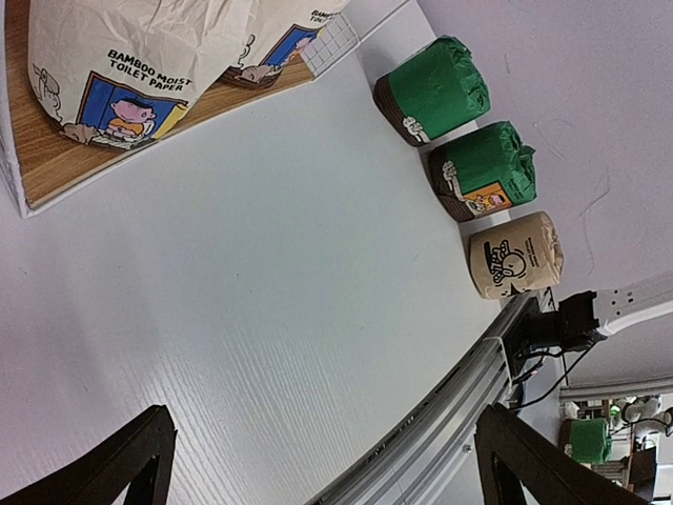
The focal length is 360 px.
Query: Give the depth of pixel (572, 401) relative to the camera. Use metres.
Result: Around 0.662 metres.
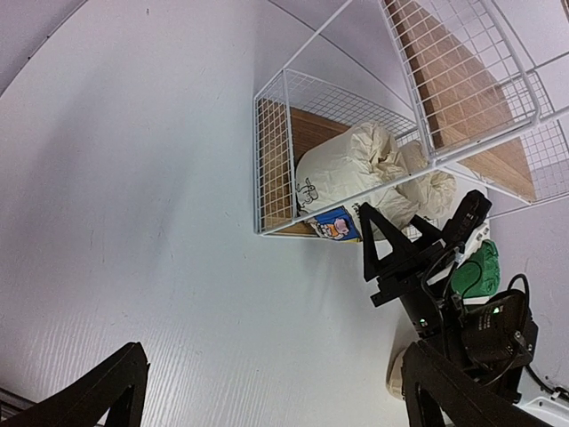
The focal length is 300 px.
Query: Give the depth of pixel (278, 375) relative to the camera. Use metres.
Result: Around 0.336 metres.
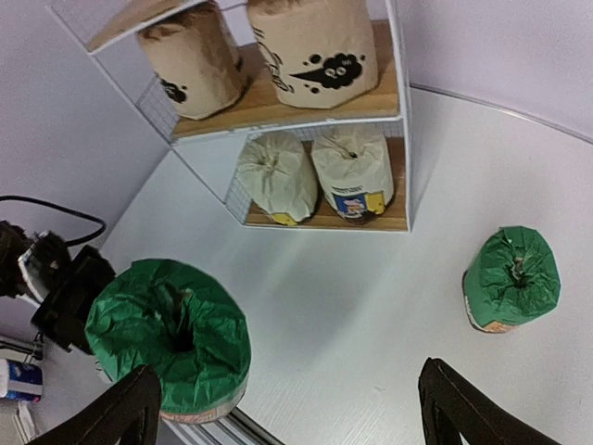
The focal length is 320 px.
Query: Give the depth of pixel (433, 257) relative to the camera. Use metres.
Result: Around 0.447 metres.
